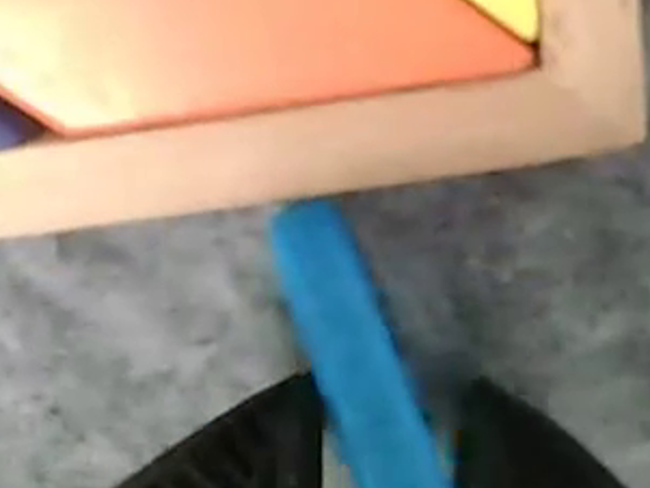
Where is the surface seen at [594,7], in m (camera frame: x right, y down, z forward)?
(0.026, -0.023, 0.094)

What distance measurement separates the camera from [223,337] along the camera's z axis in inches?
4.54

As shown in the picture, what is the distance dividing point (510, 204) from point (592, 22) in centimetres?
2.3

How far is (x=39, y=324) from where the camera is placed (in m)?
0.116

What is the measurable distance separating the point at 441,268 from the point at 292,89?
0.094 ft

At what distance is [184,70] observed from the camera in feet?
0.334

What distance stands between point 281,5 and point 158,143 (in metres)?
0.020

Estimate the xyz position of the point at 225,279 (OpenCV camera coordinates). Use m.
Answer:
(-0.011, 0.004, 0.112)

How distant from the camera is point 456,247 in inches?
4.44

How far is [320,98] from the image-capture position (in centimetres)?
10.1

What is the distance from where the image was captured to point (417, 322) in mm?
119

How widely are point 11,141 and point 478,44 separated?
0.165 ft

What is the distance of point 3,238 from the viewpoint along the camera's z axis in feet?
0.363

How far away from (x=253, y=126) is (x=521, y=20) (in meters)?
0.029

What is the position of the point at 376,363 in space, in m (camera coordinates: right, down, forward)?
(0.006, 0.014, 0.110)

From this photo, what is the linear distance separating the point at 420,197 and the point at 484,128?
1.6 centimetres

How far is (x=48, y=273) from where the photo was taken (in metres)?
0.113

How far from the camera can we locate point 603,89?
0.095 metres
